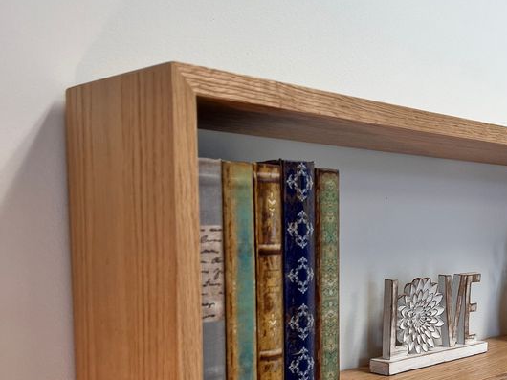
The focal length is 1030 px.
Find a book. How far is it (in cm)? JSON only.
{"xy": [212, 305], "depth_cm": 75.7}
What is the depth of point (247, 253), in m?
0.771
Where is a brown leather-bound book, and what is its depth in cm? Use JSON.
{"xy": [268, 297], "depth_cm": 79.1}
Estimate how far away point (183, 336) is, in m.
0.727
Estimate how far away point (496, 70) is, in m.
1.274
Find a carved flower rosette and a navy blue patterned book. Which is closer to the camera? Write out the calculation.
Carved flower rosette: at (420, 316), depth ≈ 109.8 cm
Navy blue patterned book: at (298, 294), depth ≈ 81.4 cm
Compare the depths: 81.4 < 109.8
Closer to the camera: navy blue patterned book
